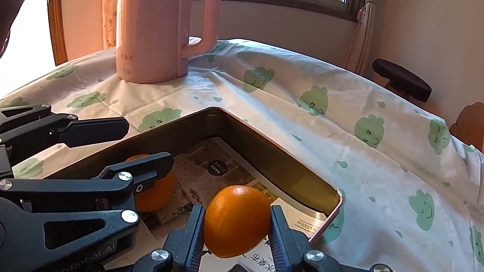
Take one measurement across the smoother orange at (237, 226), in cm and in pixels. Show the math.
Real span ≈ 3.4 cm
Edges: (237, 185), (237, 255)
Apparent span = 255 − 185 = 70 px
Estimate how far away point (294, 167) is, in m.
0.178
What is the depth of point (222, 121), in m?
0.225
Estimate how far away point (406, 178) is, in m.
0.233
